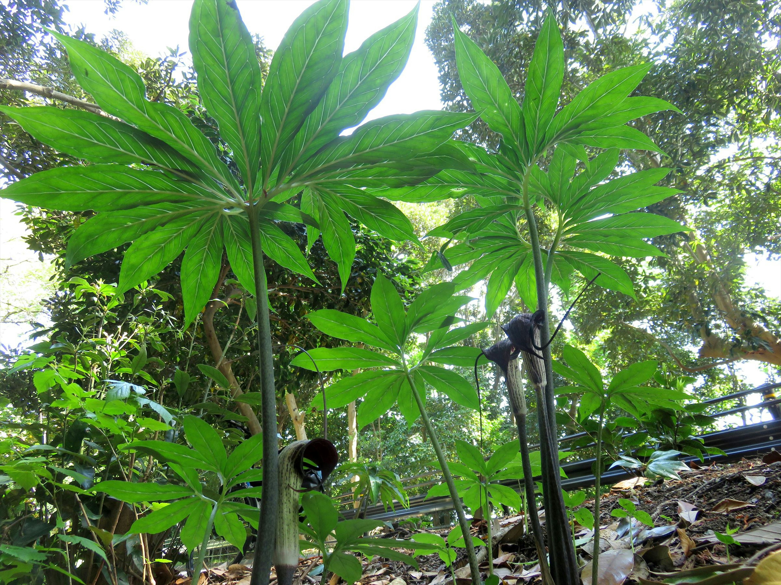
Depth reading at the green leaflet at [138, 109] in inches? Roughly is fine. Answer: ~13 inches
